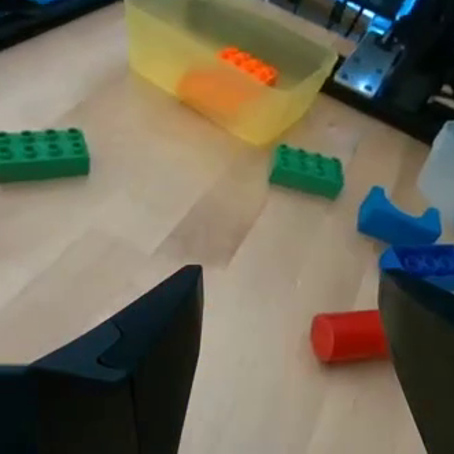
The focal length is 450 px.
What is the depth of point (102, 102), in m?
0.400
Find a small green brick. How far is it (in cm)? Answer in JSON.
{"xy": [307, 170], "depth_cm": 37.9}
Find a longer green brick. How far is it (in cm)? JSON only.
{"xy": [40, 152], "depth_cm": 31.4}
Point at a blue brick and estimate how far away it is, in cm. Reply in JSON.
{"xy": [427, 265], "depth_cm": 33.5}
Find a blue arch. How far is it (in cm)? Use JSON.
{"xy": [398, 217], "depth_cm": 35.3}
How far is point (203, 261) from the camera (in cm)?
31.1
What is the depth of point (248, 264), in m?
0.320
